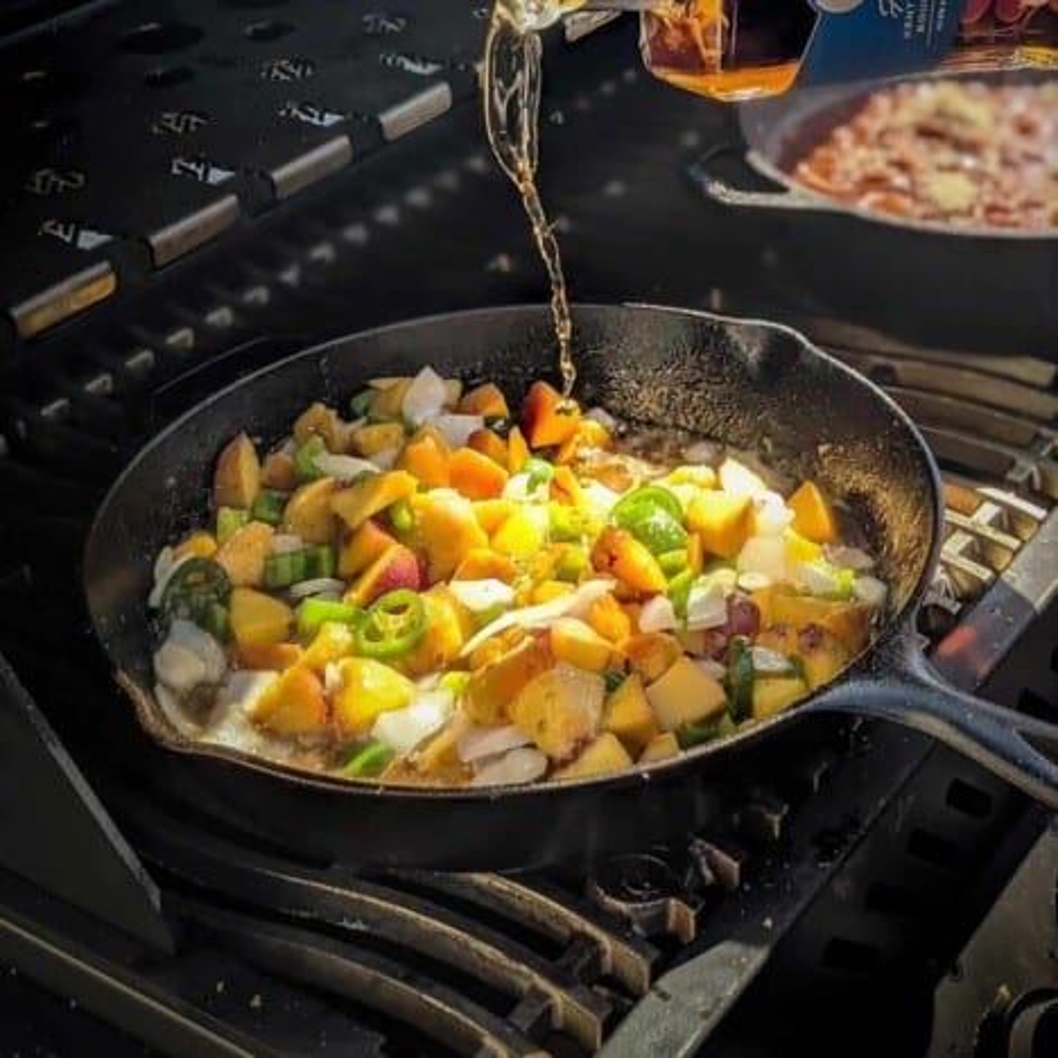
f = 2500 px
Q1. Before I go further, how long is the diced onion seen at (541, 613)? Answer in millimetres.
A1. around 53 millimetres

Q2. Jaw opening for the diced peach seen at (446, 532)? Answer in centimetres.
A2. around 2.8 centimetres

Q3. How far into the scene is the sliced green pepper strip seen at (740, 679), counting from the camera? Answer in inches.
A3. around 30.5 inches

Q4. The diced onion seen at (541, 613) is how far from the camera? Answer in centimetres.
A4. around 80.6 centimetres

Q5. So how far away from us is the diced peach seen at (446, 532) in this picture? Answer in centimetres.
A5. around 84.3 centimetres

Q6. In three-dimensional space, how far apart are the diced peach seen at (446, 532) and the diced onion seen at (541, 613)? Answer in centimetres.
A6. around 5.5 centimetres

